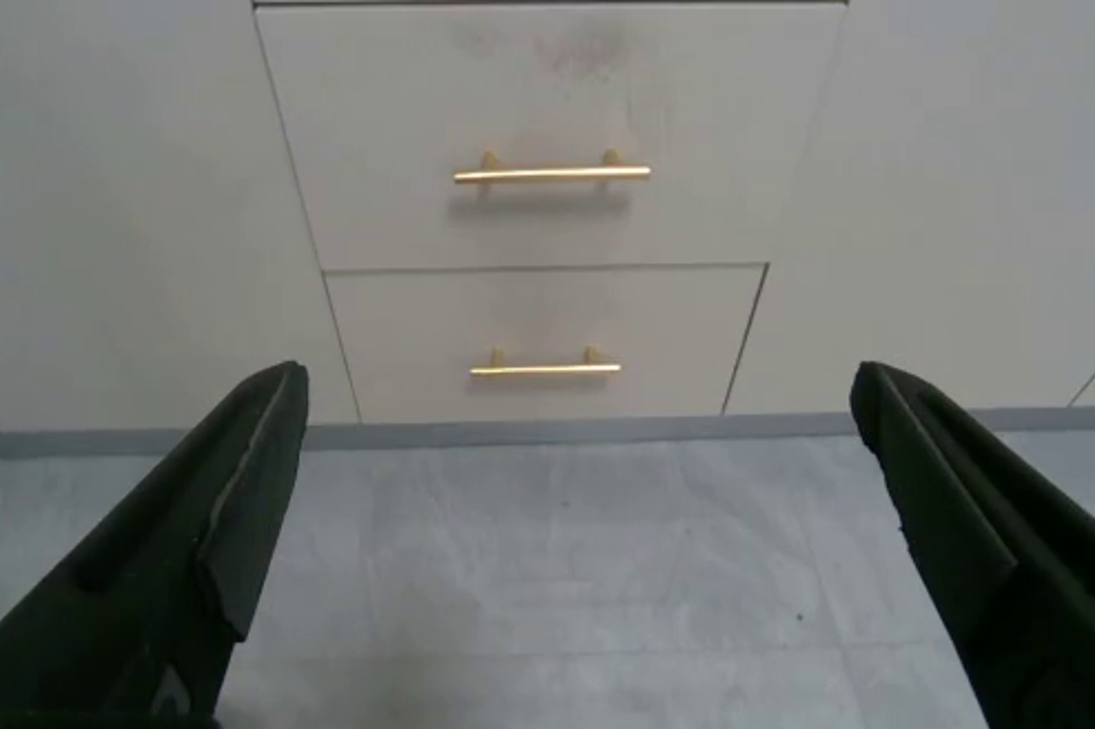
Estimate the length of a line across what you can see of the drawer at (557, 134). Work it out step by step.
Real size ≈ 39.4 cm
Edge pixels: (288, 139), (807, 131)
Apparent size = √((807 - 288)² + (139 - 131)²) = 519 px
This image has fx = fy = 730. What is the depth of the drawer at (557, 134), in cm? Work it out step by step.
Depth = focal length × real size / apparent size = 730 × 39.4 / 519 = 55.4 cm
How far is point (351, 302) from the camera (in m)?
0.67
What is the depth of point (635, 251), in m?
0.63
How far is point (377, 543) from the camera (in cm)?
81.1
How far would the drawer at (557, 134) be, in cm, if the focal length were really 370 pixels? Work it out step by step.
Depth = focal length × real size / apparent size = 370 × 39.4 / 519 = 28.1 cm
